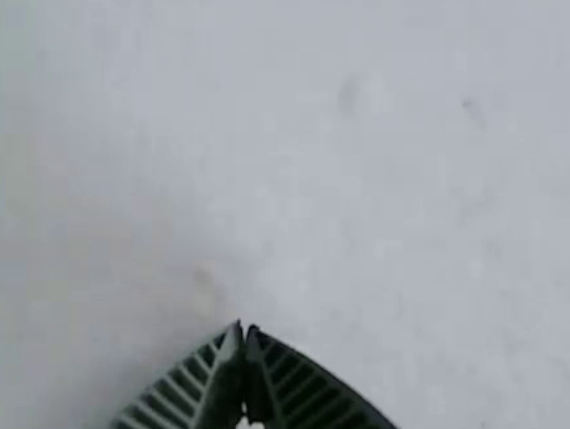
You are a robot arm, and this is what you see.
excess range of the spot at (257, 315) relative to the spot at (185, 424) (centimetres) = 2.8
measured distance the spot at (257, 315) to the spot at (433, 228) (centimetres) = 4.2
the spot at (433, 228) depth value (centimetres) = 12.9
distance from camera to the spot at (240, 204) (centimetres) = 12.7
